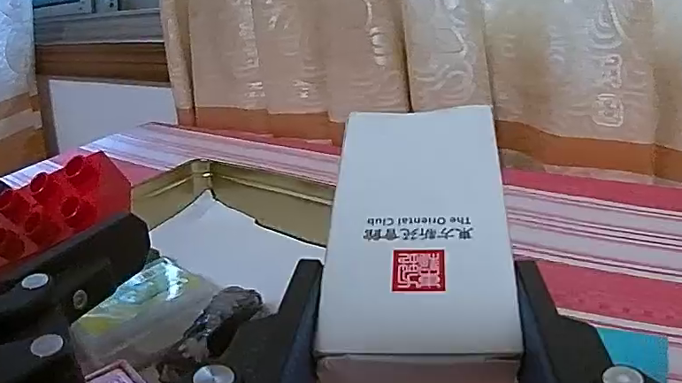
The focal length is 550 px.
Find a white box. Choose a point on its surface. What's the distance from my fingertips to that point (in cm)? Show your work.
Where the fingertips would meet: at (418, 284), depth ≈ 12.9 cm
White box: at (418, 305), depth ≈ 10.4 cm
Forward = object depth - fingertip depth = 10.4 - 12.9 = -2.5 cm
Right of the fingertips ≈ 0.0 cm
Down from the fingertips ≈ -0.3 cm
Total distance = √(forward² + right² + down²) = √((-2.5)² + 0.0² + (-0.3)²) = 2.5 cm
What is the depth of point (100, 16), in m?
0.844
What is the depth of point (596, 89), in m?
0.474
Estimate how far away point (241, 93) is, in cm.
63.0
